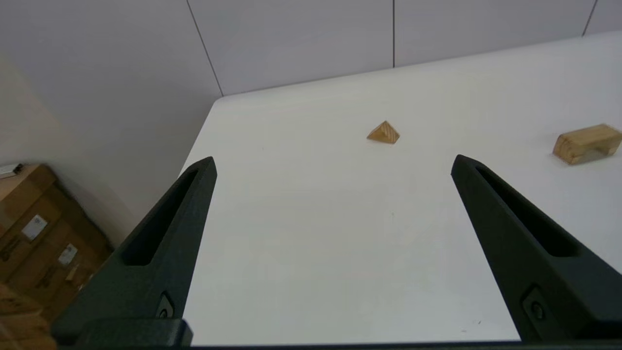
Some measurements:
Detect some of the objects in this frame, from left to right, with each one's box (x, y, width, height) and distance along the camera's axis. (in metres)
1. brown cardboard box: [0, 164, 56, 73]; 0.826 m
2. brown cardboard box: [0, 186, 69, 96]; 0.854 m
3. brown cardboard box: [7, 214, 92, 92]; 0.948 m
4. wooden pyramid block: [367, 121, 33, 23]; 0.488 m
5. wooden rectangular block: [553, 124, 69, 41]; 0.384 m

